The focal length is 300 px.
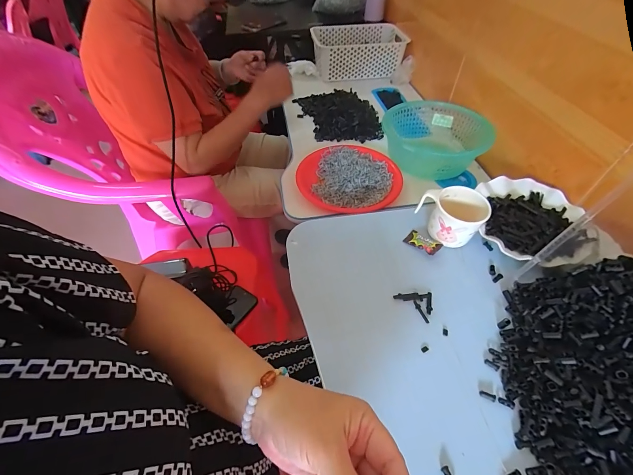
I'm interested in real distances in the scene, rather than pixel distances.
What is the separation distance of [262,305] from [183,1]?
0.92m

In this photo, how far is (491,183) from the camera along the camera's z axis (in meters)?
0.55

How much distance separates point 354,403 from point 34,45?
4.190ft

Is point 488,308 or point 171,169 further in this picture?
point 171,169

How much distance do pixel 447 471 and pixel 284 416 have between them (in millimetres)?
202

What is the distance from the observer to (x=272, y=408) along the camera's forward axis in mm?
236

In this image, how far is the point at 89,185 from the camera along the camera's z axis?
0.71m

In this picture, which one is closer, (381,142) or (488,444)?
(488,444)

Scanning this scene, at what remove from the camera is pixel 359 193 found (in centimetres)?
63.6

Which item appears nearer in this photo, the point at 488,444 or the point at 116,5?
the point at 488,444

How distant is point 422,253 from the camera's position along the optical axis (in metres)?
0.47

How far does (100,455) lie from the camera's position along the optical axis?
16.8cm

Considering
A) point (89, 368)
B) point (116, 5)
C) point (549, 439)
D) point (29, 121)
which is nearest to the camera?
point (89, 368)

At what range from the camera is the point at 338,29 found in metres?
1.06

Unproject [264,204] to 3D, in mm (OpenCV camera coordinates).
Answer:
(-161, -102, 932)

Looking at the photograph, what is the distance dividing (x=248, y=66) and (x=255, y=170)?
11.76 inches

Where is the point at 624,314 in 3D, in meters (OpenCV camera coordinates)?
(0.360, 0.090, 0.350)

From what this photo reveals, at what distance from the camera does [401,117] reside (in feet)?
2.46

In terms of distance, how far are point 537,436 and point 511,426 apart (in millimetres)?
23

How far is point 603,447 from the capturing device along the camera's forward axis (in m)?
0.31

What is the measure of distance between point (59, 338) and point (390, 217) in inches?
17.67

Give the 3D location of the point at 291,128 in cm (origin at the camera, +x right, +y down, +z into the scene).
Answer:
(-7.3, -32.0, 87.7)

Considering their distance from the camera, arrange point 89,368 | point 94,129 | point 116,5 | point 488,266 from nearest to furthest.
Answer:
1. point 89,368
2. point 488,266
3. point 116,5
4. point 94,129
